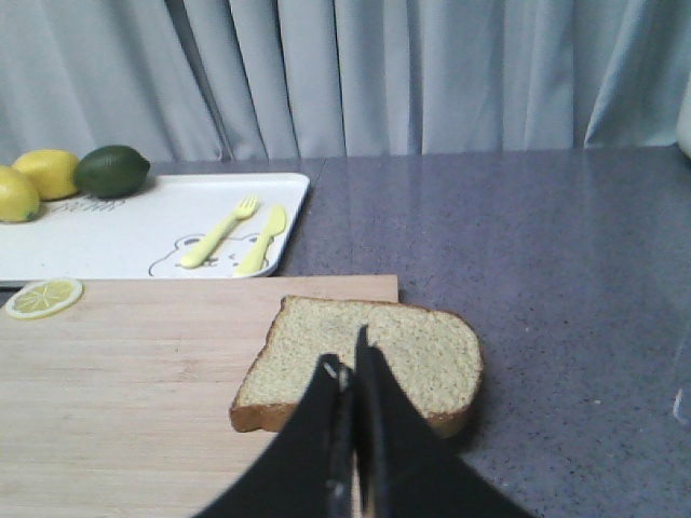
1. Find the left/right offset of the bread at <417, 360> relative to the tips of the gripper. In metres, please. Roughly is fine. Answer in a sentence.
The lateral offset of the bread at <417, 360> from the gripper fingertips is 0.04 m right.
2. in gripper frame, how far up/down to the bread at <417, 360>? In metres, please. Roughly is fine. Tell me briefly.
Move 0.11 m down.
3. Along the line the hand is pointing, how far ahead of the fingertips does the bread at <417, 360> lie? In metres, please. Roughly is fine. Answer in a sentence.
Measured along the approach axis, the fingertips are short of the bread at <417, 360> by 0.19 m.
